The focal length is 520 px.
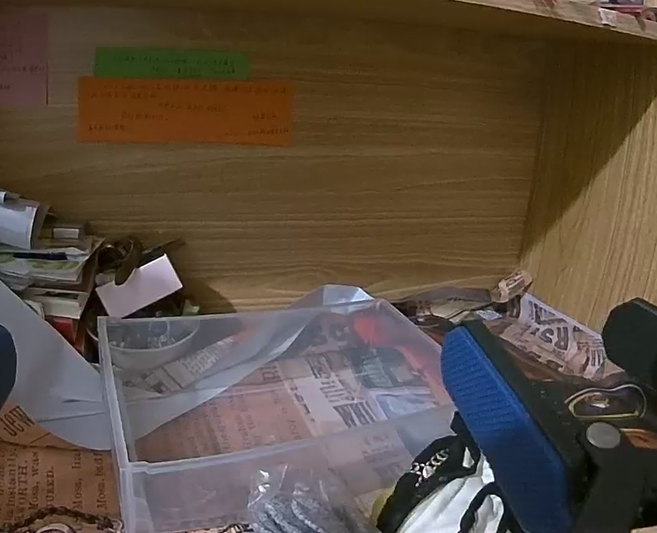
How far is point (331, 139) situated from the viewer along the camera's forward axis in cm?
50.9

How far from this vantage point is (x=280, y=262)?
21.44 inches

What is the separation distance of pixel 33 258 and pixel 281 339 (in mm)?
230

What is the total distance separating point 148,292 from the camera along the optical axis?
1.412ft

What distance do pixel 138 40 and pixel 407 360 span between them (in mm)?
378

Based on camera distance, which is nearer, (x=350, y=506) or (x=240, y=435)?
(x=350, y=506)

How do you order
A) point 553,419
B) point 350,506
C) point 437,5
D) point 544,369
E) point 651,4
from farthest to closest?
point 544,369 → point 651,4 → point 437,5 → point 350,506 → point 553,419

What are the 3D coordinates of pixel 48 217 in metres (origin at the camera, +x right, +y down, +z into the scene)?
(-0.262, -0.041, 0.430)

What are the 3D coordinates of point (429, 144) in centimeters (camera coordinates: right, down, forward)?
(11.4, -13.0, 54.7)

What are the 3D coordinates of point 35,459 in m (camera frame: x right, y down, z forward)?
(-0.200, 0.150, 0.308)

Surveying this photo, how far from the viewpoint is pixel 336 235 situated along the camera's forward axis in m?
0.553

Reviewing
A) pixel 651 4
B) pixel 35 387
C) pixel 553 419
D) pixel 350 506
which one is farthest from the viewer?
pixel 651 4

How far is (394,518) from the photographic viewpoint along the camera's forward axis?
0.275m

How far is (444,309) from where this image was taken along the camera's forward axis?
0.637 meters

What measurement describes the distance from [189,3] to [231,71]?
84 mm

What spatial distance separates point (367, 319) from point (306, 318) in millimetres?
70

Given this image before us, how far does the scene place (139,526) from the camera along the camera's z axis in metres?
0.267

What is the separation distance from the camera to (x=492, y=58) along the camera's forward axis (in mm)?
530

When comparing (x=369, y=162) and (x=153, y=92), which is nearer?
(x=153, y=92)

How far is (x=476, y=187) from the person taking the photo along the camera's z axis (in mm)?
589

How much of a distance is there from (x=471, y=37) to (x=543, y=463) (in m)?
0.530

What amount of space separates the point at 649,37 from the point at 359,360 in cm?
40.1

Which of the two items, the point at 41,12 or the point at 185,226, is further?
the point at 185,226
